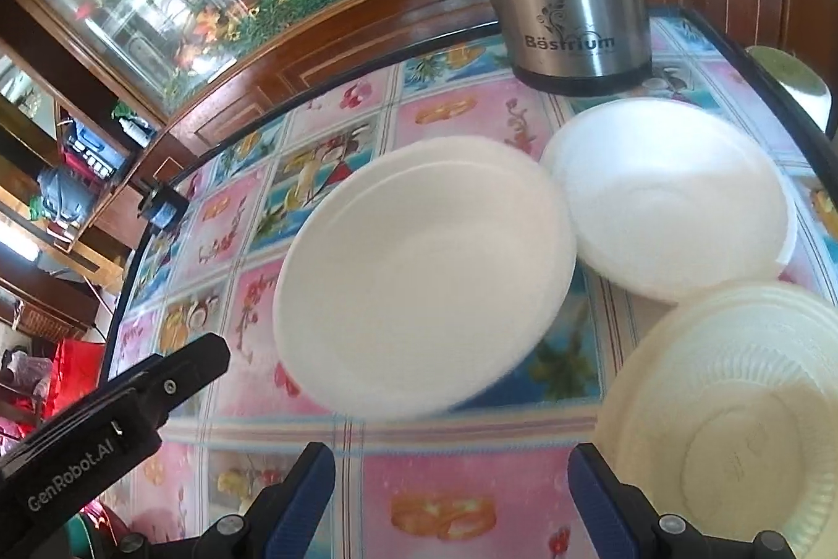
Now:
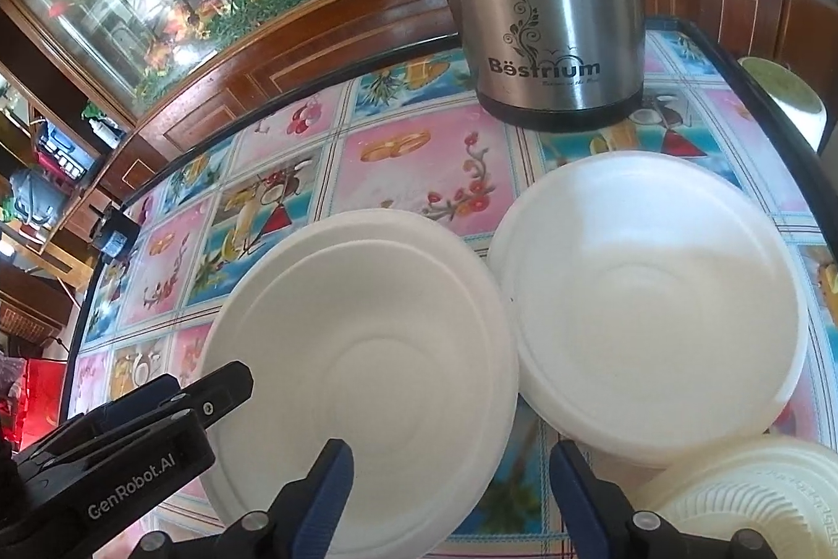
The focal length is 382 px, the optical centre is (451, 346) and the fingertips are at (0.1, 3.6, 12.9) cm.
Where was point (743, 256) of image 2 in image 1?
[741, 174]
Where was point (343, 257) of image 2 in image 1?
[410, 180]
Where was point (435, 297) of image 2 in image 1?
[495, 205]
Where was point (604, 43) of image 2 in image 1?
[616, 22]
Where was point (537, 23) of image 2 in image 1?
[563, 6]
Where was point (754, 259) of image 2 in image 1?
[749, 172]
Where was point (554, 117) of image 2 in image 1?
[579, 83]
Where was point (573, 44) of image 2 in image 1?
[592, 23]
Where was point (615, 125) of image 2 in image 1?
[630, 90]
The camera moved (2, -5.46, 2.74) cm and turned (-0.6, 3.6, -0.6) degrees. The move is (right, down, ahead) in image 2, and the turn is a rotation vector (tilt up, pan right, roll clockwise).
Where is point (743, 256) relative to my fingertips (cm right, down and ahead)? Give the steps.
Match in image 1: (741, 174)
Lens distortion: too large to triangulate
Depth ≈ 12.3 cm
Right of the camera ≈ 12.3 cm
Down from the camera ≈ -3.8 cm
From the fingertips = (right, down, depth) − fingertips = (12.3, -3.8, 12.3) − (0.1, 3.6, 12.9) = (12.2, -7.4, -0.6) cm
If I closed now, would that point be between the fingertips? no
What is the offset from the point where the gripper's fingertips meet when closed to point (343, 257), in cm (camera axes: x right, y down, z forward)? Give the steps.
Match in image 1: (410, 180)
Lens distortion: too large to triangulate
Depth ≈ 16.3 cm
Right of the camera ≈ -4.9 cm
Down from the camera ≈ -4.0 cm
From the fingertips = (right, down, depth) − fingertips = (-4.9, -4.0, 16.3) − (0.1, 3.6, 12.9) = (-5.0, -7.6, 3.4) cm
If I closed now, would that point be between the fingertips? no
